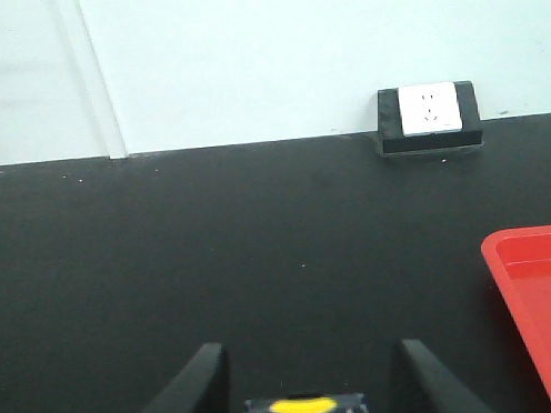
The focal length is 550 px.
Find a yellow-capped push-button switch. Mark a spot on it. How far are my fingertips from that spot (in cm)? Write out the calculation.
Where the fingertips would meet: at (314, 379), depth ≈ 12.0 cm
Yellow-capped push-button switch: at (313, 408), depth ≈ 10.5 cm
Ahead = object depth - fingertip depth = 10.5 - 12.0 = -1.5 cm
Right of the fingertips ≈ 0.0 cm
Down from the fingertips ≈ 0.2 cm
Straight-line distance = √(ahead² + right² + down²) = √((-1.5)² + 0.0² + 0.2²) = 1.5 cm
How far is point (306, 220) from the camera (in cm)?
69.9
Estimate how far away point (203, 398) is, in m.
0.091
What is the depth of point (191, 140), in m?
0.917
